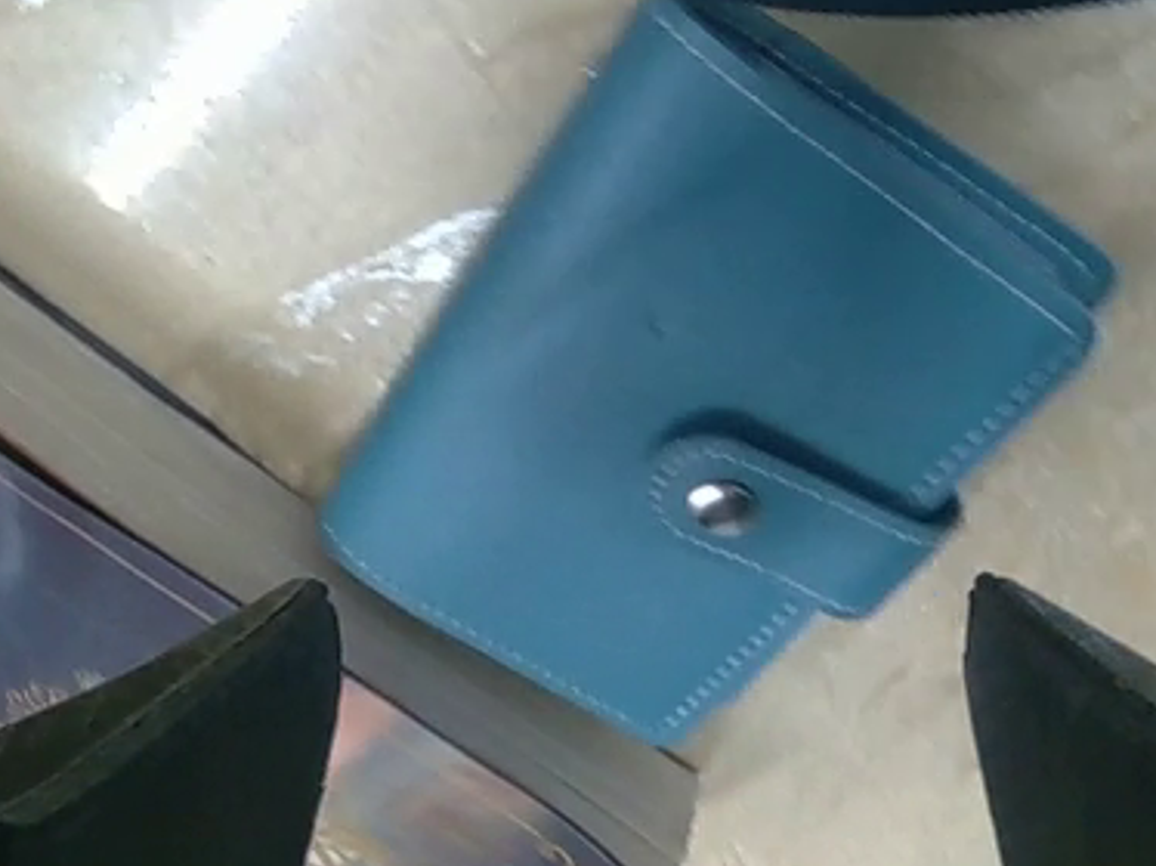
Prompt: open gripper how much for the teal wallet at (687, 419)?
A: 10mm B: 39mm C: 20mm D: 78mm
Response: D

